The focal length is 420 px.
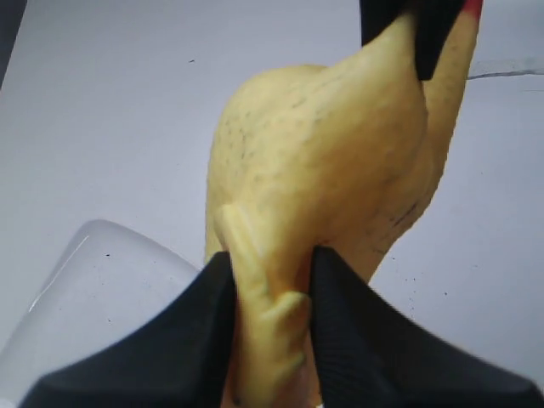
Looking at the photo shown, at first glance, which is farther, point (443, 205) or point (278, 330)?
point (443, 205)

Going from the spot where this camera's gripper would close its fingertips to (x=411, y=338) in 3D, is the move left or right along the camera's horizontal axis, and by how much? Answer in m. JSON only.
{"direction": "right", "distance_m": 0.022}

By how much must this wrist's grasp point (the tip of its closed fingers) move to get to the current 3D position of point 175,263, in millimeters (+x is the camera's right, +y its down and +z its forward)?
(-102, 51, 322)

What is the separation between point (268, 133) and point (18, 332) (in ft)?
1.572

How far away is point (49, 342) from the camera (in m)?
0.450

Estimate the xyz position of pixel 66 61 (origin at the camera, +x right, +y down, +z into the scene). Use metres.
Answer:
(-0.279, -0.169, 0.579)

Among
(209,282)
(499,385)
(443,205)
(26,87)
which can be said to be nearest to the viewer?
(499,385)

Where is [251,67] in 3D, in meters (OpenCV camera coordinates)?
(-0.023, -0.140, 0.499)

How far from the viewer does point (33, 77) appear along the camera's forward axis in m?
0.588

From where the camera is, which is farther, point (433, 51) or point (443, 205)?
point (443, 205)

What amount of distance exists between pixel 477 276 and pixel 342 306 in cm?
33.5

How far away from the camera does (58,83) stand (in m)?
0.571

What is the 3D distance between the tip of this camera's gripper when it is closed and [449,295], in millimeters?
302

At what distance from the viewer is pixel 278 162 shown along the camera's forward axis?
0.105 metres

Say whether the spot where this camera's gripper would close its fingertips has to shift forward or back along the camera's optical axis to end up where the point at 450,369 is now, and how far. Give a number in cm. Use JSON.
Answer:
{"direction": "back", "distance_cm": 6.0}

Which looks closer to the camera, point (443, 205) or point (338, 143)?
point (338, 143)

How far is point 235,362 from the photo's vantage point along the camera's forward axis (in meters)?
0.104

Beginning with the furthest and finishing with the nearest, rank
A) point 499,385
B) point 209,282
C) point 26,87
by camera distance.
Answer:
point 26,87 → point 209,282 → point 499,385

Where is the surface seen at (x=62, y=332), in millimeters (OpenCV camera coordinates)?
(-221, 157, 450)

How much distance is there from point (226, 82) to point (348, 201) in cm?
41.9

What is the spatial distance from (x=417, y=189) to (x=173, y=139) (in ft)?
1.334

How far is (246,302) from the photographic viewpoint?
0.101m

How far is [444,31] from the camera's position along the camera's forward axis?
0.353 ft

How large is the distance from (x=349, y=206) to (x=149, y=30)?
1.728 feet

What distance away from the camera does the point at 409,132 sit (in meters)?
0.109

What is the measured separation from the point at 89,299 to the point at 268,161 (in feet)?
1.367

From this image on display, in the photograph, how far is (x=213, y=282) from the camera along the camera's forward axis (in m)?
0.094
